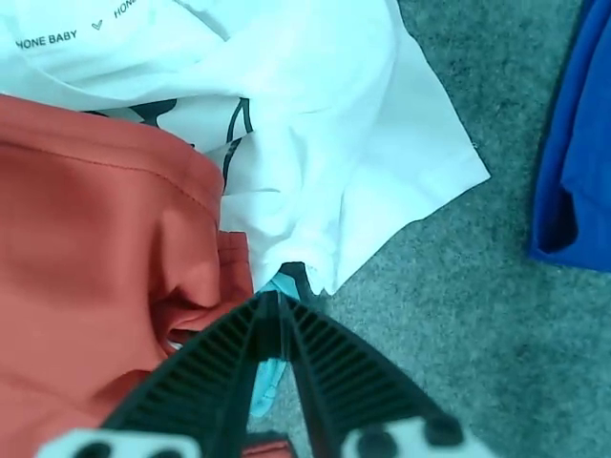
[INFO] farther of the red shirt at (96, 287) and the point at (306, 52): point at (306, 52)
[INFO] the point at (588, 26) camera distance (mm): 190
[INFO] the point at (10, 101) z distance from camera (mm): 156
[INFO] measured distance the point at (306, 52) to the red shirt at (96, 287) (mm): 125
